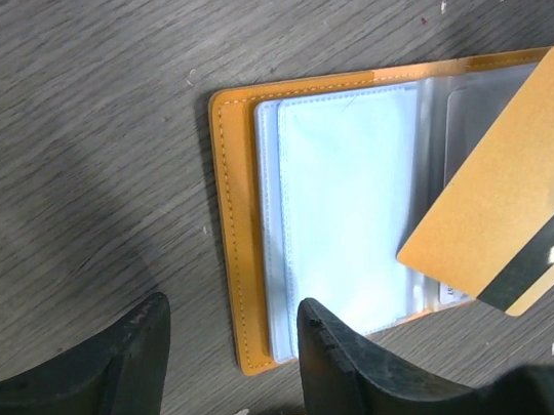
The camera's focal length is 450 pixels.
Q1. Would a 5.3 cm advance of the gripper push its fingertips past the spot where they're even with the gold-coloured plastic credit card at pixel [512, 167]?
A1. Yes

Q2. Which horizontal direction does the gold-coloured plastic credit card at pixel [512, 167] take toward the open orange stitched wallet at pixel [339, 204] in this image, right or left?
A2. left

